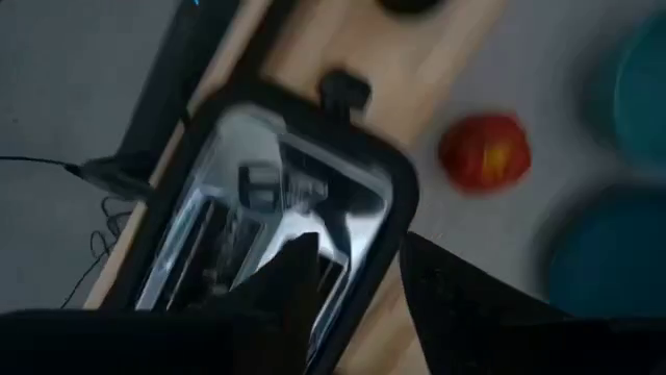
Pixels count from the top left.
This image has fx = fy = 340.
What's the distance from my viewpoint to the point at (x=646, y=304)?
14.6 inches
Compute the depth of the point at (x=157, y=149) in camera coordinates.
13.3 inches
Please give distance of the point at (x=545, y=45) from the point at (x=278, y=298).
14.8 inches
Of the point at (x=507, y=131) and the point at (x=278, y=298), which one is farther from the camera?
The point at (x=507, y=131)
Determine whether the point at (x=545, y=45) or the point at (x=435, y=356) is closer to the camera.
The point at (x=435, y=356)
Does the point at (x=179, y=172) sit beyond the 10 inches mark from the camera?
No
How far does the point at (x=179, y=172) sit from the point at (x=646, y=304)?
19.2 inches
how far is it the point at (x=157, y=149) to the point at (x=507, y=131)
12.7 inches
